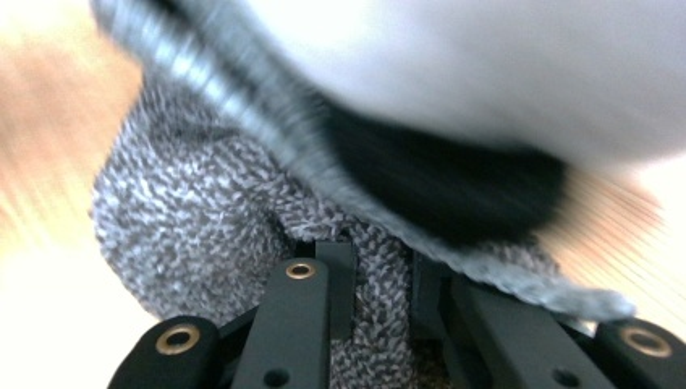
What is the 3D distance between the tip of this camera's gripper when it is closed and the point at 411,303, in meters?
0.038

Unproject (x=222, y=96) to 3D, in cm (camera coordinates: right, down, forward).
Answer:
(-2.5, -2.0, 7.2)

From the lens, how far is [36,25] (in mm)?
206

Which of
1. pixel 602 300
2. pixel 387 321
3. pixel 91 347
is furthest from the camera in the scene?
pixel 91 347

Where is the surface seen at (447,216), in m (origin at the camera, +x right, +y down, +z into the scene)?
(0.023, 0.005, 0.077)

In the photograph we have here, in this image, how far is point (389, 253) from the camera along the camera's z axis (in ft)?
0.259

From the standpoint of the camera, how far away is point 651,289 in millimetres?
124

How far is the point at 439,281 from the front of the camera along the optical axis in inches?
2.98

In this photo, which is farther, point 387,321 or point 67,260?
point 67,260

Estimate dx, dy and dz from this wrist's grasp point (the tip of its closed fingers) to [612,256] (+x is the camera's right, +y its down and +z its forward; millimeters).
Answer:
(91, 17, 17)

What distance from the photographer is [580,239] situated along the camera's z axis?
0.437 feet

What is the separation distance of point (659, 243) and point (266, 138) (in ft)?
0.490

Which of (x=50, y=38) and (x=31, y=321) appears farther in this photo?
(x=50, y=38)

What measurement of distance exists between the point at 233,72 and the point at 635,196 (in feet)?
0.518

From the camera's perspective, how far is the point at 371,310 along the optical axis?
0.079 m

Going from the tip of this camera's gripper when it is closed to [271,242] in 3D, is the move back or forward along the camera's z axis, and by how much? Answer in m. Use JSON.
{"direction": "back", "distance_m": 0.023}

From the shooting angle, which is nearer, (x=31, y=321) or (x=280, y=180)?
(x=280, y=180)

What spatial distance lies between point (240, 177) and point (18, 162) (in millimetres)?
147

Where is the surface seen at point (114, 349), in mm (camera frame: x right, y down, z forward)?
(-80, 54, 122)

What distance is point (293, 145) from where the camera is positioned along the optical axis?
0.253 feet

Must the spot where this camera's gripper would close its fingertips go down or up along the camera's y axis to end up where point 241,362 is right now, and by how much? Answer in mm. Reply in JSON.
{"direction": "down", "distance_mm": 17}

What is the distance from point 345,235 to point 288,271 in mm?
16

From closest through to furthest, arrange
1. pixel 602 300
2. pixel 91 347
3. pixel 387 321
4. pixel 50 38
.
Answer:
pixel 602 300
pixel 387 321
pixel 91 347
pixel 50 38

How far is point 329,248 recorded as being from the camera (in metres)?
0.076

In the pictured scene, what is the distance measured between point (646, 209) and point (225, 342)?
0.161m

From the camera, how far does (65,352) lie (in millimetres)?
122

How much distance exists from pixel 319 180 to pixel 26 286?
5.26 inches
